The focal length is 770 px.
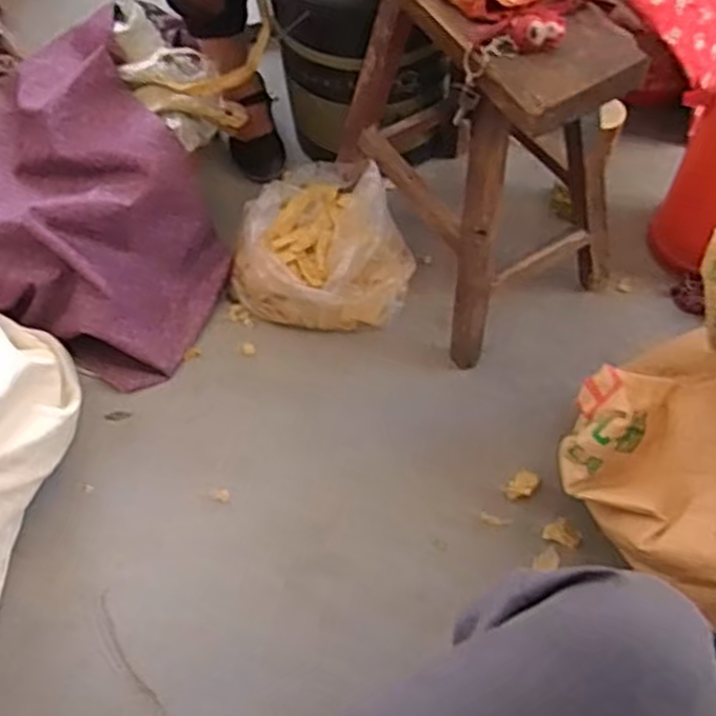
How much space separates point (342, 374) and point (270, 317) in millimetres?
142

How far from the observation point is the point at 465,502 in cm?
99.0

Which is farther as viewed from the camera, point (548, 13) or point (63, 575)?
point (63, 575)

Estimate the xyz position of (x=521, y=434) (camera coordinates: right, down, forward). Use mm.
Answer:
(213, 99, 1018)

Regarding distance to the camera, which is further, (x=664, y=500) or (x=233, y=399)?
(x=233, y=399)

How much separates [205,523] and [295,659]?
0.197 metres

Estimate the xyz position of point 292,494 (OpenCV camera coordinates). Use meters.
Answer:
(-0.085, 0.174, 0.999)

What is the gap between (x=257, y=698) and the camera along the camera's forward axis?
0.873 metres

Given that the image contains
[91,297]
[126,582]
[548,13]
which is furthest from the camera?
[91,297]

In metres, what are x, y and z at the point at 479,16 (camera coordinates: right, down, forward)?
(0.126, -0.353, 0.783)

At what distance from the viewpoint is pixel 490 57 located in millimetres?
757

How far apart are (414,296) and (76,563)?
576 mm

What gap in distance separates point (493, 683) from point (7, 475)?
658 millimetres

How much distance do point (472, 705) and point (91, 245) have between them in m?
0.843

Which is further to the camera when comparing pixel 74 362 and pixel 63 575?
pixel 74 362

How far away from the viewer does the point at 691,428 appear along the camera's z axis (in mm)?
893

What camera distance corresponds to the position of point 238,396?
1.063 meters

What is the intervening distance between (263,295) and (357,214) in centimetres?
17.8

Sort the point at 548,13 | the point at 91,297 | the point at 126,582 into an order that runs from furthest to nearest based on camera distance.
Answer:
the point at 91,297 > the point at 126,582 > the point at 548,13

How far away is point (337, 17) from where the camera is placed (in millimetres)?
1055

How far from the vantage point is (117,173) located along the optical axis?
1099 millimetres

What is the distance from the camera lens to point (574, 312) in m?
1.128

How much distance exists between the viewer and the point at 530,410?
103.1 cm
